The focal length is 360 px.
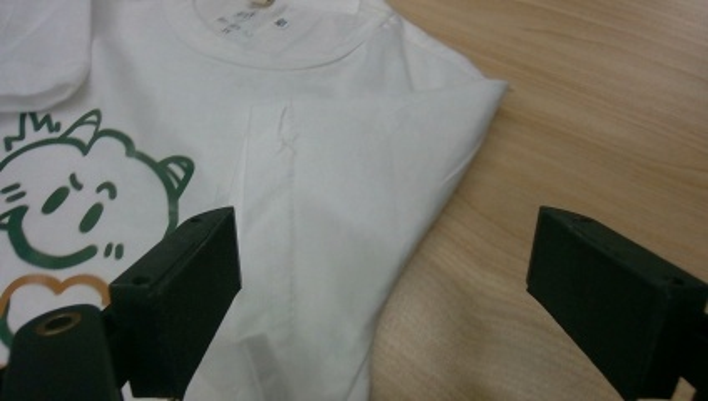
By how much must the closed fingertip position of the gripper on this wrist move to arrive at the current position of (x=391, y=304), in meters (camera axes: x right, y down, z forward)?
(0.005, 0.029, 0.018)

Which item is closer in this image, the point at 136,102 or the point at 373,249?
the point at 373,249

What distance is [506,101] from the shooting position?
0.172m

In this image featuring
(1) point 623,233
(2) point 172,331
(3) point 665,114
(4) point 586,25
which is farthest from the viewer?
(4) point 586,25

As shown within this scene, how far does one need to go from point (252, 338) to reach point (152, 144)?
0.328 ft

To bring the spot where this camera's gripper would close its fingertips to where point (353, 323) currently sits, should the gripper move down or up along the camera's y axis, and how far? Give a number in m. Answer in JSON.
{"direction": "down", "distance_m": 0.035}

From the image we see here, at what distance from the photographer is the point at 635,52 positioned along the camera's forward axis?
0.185 meters

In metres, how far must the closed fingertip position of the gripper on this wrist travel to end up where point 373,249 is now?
0.029

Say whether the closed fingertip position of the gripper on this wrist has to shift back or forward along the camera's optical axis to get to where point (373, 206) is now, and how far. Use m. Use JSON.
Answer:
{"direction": "forward", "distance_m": 0.036}

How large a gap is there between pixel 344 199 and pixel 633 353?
0.104m

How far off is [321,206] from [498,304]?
0.251 feet

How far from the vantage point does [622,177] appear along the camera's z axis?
15.2cm

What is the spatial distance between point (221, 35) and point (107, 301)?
0.469 feet

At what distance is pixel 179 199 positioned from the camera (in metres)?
0.151

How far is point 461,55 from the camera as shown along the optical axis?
0.185 metres

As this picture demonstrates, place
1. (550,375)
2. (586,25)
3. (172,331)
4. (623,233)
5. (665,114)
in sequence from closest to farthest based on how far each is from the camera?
(172,331)
(550,375)
(623,233)
(665,114)
(586,25)

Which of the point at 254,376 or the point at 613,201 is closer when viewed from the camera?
the point at 254,376

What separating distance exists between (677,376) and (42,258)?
19.4 centimetres

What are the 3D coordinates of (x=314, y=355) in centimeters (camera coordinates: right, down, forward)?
(-1.3, 5.2, 12.3)

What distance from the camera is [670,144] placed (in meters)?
0.159

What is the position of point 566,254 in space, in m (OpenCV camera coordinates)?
(0.049, 0.012, 0.083)

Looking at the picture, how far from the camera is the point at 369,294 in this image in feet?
0.434

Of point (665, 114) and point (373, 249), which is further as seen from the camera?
point (665, 114)

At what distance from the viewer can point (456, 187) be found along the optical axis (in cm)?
15.1

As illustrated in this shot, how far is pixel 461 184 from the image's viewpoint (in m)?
0.152

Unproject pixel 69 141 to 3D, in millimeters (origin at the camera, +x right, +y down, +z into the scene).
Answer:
(-131, -28, 166)
